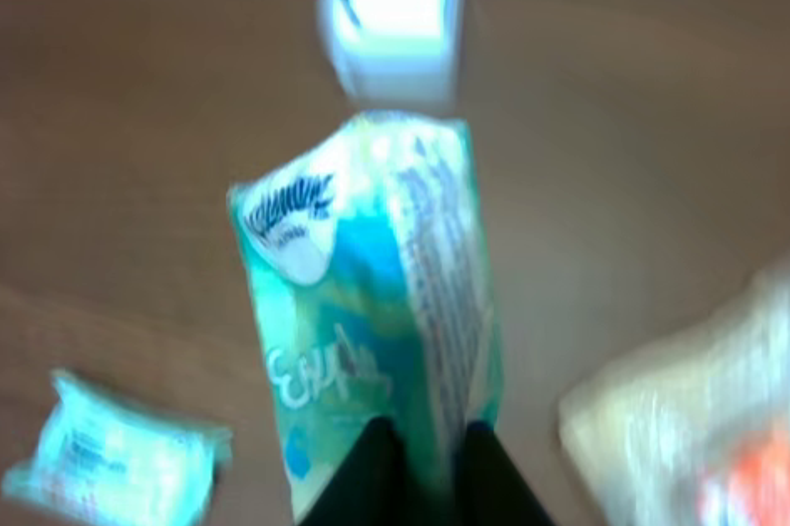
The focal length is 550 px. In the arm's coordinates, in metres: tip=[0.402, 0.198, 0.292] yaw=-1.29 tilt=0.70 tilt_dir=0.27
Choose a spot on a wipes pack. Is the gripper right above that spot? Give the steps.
Wipes pack: pixel (412, 376)
Spot straight below the gripper: (434, 446)
Offset right in the picture ≈ -0.003 m
Offset up in the picture ≈ 0.011 m
Picture right, in the arm's axes = (cos(yaw), sin(yaw)) = (cos(-1.29), sin(-1.29)) = (0.277, -0.961)
Picture up, in the arm's axes = (-sin(yaw), cos(yaw)) = (0.961, 0.277)
Move = offset right × picture right + offset up × picture up = -0.003 × (0.277, -0.961) + 0.011 × (0.961, 0.277) = (0.010, 0.006) m
Target = tip + move = (0.402, 0.198) + (0.010, 0.006) = (0.412, 0.204) m
Distance to move = √(0.010² + 0.006²) = 0.012 m
Lined up (within 0.02 m)? 0.012 < 0.02, so yes
